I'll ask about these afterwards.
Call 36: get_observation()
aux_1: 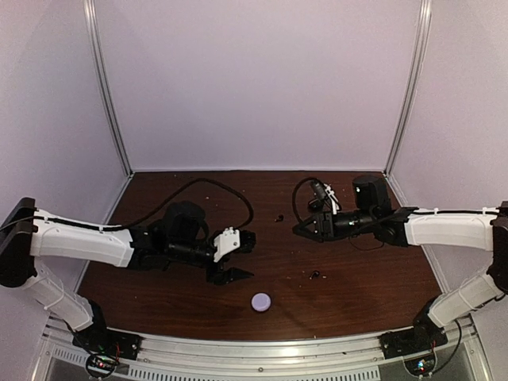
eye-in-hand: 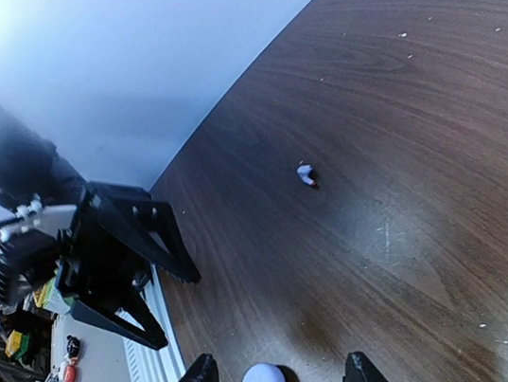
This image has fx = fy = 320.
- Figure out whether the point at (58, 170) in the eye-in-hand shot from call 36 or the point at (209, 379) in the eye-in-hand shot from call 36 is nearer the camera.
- the point at (209, 379) in the eye-in-hand shot from call 36
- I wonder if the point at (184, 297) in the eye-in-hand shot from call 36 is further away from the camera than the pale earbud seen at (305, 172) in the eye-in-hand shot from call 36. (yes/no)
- yes
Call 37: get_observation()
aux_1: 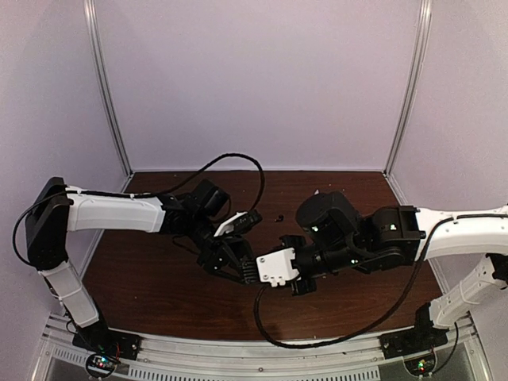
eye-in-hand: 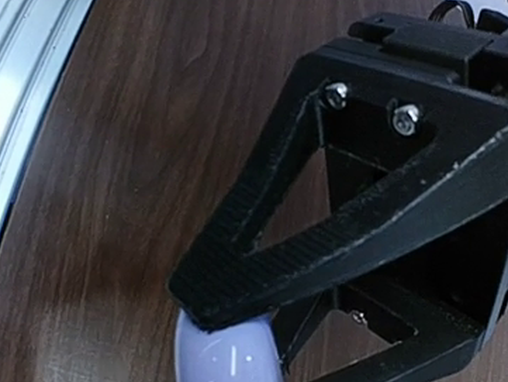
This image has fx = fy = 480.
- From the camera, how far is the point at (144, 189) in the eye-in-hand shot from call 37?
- 13in
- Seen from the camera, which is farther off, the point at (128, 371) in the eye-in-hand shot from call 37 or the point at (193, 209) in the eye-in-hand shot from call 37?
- the point at (193, 209) in the eye-in-hand shot from call 37
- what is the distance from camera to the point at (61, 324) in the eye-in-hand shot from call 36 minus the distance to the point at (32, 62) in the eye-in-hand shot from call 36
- 10in
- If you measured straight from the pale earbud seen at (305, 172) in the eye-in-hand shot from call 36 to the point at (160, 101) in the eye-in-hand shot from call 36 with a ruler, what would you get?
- 18in
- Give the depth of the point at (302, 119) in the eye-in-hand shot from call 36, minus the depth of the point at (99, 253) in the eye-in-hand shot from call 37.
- 6in
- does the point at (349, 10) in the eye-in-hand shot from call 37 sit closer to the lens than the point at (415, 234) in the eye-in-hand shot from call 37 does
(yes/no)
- no
